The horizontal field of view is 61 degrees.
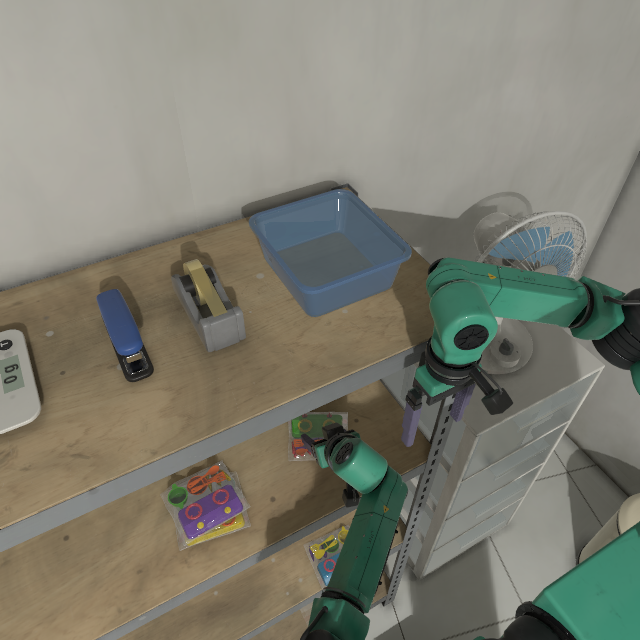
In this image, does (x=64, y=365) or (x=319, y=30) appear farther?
(x=319, y=30)

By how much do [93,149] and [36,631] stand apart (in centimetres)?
75.2

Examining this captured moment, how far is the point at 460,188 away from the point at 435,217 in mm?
83

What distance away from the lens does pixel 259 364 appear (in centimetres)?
73.1

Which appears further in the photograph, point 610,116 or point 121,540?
point 610,116

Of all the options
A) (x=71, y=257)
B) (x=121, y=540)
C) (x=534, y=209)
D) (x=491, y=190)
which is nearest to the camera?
(x=71, y=257)

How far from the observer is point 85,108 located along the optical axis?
72.7 centimetres

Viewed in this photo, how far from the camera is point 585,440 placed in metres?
2.078

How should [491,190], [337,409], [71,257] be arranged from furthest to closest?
[491,190]
[337,409]
[71,257]

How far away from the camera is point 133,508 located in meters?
1.003

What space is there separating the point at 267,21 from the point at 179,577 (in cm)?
88.8

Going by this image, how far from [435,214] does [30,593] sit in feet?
3.509

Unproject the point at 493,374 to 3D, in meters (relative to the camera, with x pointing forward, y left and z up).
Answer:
(1.253, -0.400, -0.126)

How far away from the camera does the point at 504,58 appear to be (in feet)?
3.400

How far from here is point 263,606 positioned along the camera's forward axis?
125.6cm

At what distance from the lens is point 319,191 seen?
102.1 cm

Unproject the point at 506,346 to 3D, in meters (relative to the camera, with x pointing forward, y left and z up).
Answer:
(1.240, -0.426, -0.061)

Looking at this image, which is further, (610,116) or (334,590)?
(610,116)

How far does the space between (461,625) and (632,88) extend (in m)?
1.579

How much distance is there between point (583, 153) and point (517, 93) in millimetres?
367

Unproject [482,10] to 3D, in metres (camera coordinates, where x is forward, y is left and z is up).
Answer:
(0.941, -0.282, 0.536)

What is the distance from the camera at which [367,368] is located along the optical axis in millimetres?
731

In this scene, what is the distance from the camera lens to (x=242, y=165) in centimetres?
90.3
